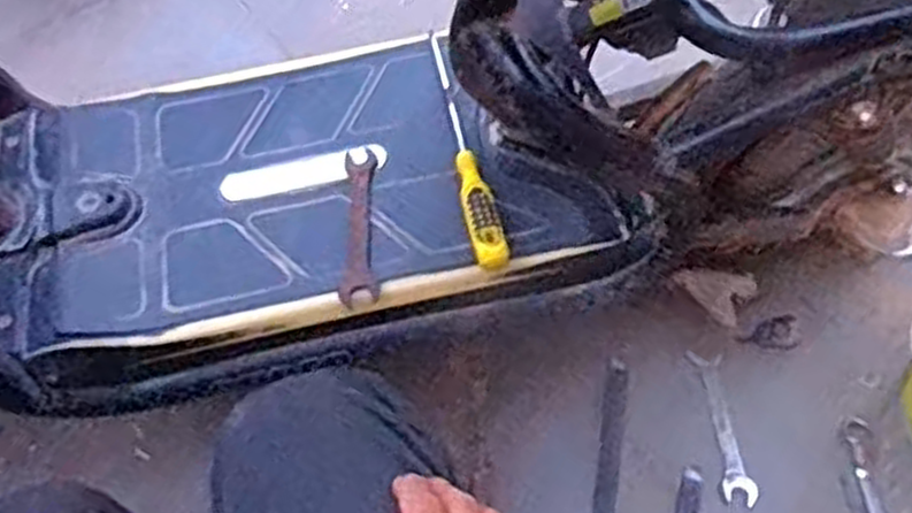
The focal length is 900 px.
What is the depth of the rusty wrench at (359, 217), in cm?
74.0
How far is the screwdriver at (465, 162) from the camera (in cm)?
75.9
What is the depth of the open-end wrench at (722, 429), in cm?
91.4
